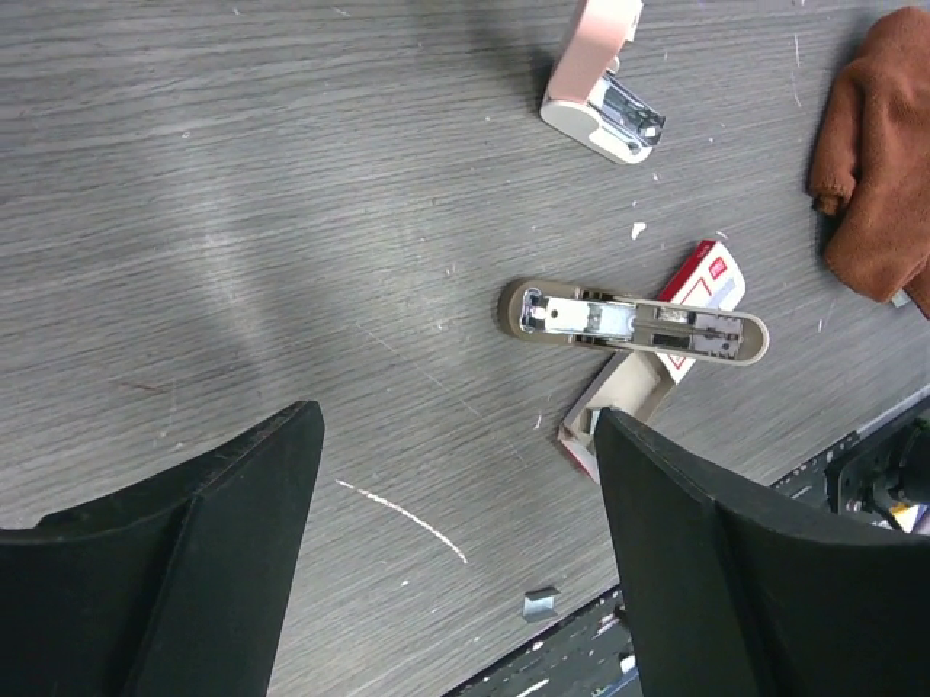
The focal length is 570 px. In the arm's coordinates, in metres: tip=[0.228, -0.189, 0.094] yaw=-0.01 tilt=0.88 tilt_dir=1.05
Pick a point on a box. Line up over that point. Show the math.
Box: pixel (634, 381)
Spot straight below the gripper: (352, 368)
Gap right in the picture ≈ 0.149 m
Gap up in the picture ≈ -0.019 m
Picture right, in the arm's axes = (cos(yaw), sin(yaw)) = (cos(-0.01), sin(-0.01)) = (1.000, -0.010)
Picture up, in the arm's axes = (-sin(yaw), cos(yaw)) = (0.010, 1.000)
Move = gap right · picture right + gap up · picture up = 0.149 · (1.000, -0.010) + (-0.019) · (0.010, 1.000) = (0.149, -0.020) m
Goal = tip + move = (0.228, -0.189) + (0.149, -0.020) = (0.377, -0.209) m
Length of the move = √(0.149² + (-0.020)²) = 0.150 m
Lined up to begin with (within 0.02 m)? 0.150 ≥ 0.02, so no
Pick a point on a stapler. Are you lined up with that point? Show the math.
Stapler: pixel (586, 102)
Spot straight below the gripper: (352, 368)
Gap right in the picture ≈ 0.085 m
Gap up in the picture ≈ 0.103 m
Picture right, in the arm's axes = (cos(yaw), sin(yaw)) = (cos(-0.01), sin(-0.01)) = (1.000, -0.010)
Picture up, in the arm's axes = (-sin(yaw), cos(yaw)) = (0.010, 1.000)
Move = gap right · picture right + gap up · picture up = 0.085 · (1.000, -0.010) + 0.103 · (0.010, 1.000) = (0.086, 0.102) m
Goal = tip + move = (0.228, -0.189) + (0.086, 0.102) = (0.314, -0.087) m
Length of the move = √(0.086² + 0.102²) = 0.133 m
Lined up (within 0.02 m)? 0.133 ≥ 0.02, so no
